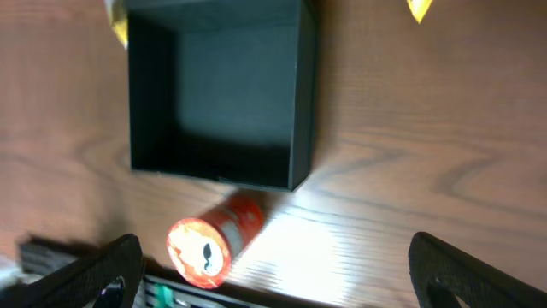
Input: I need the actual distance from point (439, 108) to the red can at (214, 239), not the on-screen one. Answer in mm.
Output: ~263 millimetres
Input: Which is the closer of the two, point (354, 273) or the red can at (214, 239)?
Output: The red can at (214, 239)
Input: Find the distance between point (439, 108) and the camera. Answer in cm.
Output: ~28.1 centimetres
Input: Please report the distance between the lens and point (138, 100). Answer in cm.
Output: ~32.2 centimetres
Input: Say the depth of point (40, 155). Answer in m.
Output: ~0.490 metres
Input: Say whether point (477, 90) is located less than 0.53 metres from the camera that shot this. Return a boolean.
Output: True
